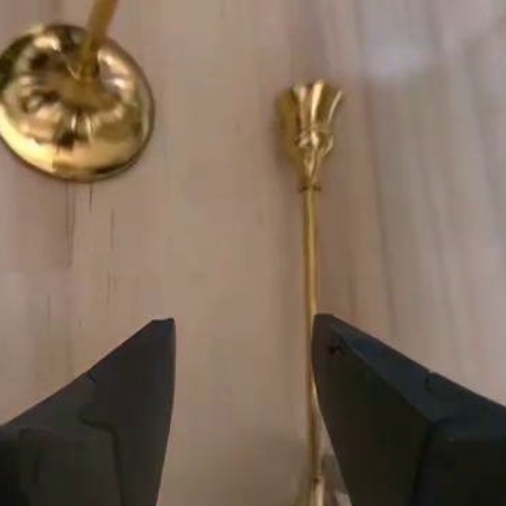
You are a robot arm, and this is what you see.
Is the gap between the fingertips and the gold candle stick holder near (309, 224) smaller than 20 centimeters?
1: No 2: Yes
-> 2
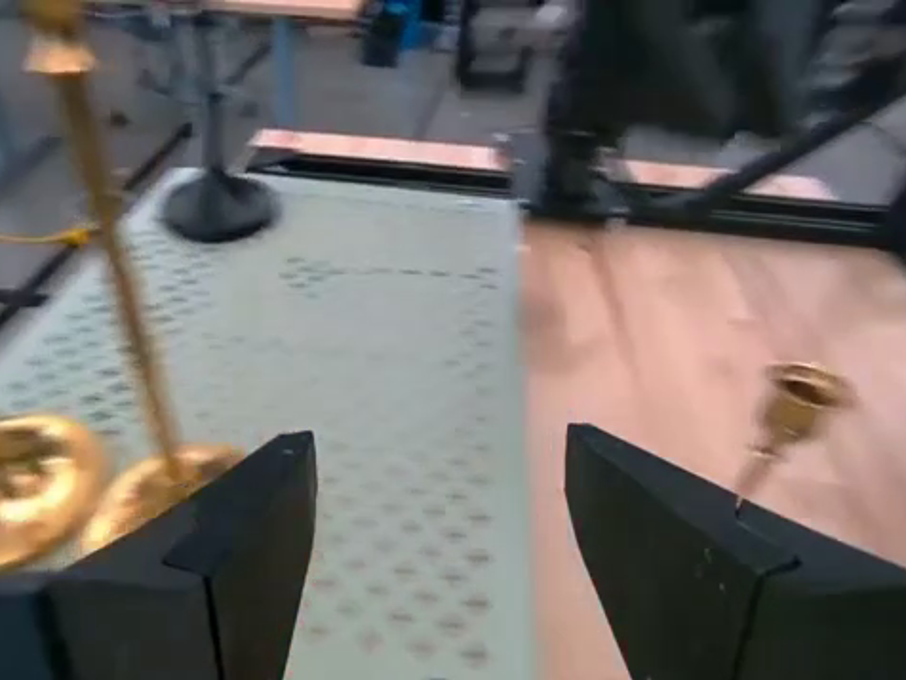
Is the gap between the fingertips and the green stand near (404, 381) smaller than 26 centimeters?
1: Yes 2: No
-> 1
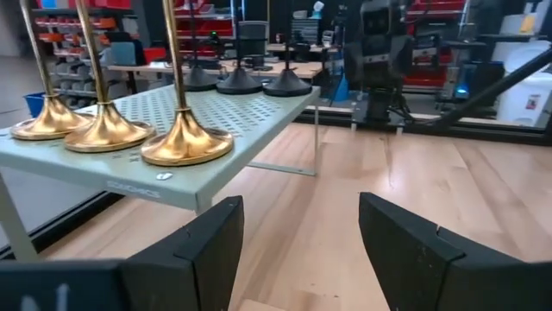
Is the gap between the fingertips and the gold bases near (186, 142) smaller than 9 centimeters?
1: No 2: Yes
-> 1
